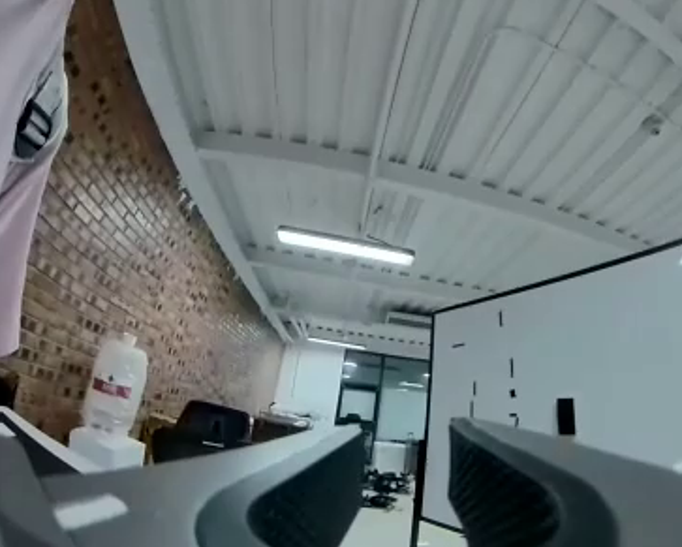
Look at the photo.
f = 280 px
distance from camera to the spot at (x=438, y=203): 227.4 cm
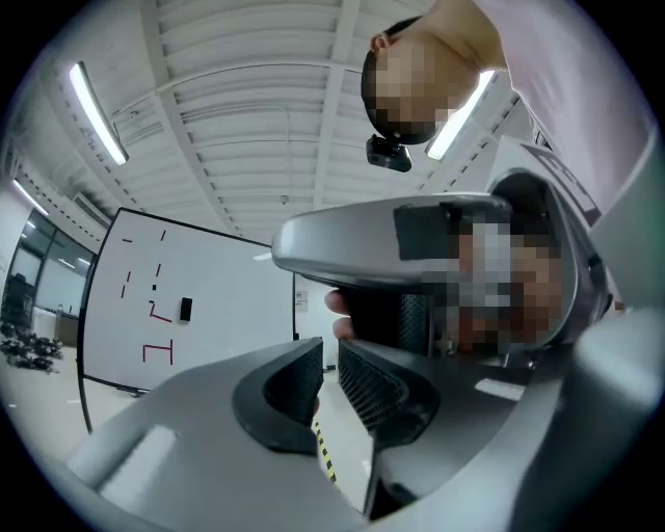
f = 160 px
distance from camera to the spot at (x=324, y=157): 143.2 cm
